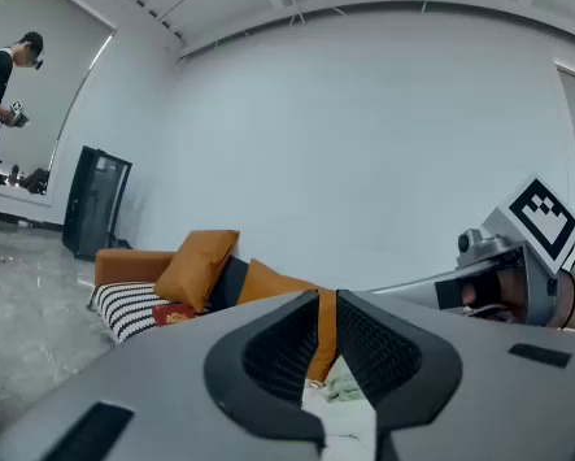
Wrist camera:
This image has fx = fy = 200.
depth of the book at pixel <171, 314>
82.1 cm
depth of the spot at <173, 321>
78.3 cm
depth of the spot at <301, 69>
111.3 cm
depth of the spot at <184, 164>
166.2 cm
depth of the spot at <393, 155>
82.2 cm
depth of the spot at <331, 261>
96.3 cm
